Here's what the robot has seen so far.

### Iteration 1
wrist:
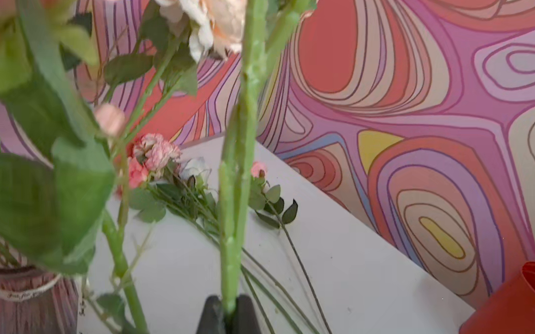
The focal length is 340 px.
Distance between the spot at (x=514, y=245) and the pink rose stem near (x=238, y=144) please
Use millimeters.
738
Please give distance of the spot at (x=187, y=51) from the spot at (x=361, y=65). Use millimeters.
571
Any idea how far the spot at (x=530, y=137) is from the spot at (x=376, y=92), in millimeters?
257
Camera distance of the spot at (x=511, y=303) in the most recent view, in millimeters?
539

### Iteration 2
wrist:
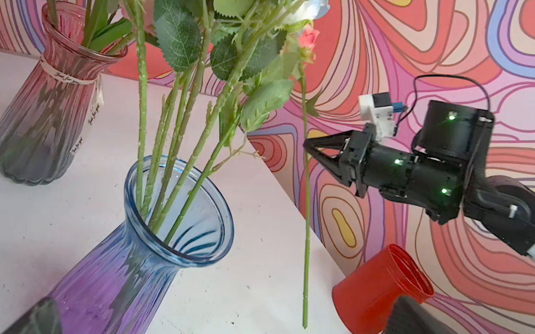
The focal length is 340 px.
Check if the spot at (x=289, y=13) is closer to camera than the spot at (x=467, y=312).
Yep.
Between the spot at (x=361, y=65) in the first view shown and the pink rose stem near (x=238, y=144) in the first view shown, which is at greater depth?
spot at (x=361, y=65) in the first view shown
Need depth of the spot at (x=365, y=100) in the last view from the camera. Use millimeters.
530
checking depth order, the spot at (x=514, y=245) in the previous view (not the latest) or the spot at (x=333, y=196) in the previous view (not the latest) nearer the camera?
spot at (x=514, y=245) in the previous view (not the latest)
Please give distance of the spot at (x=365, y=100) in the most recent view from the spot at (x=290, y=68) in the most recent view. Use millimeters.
316
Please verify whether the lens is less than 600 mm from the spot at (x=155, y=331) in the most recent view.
Yep.
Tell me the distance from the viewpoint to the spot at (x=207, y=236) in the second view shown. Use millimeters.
294
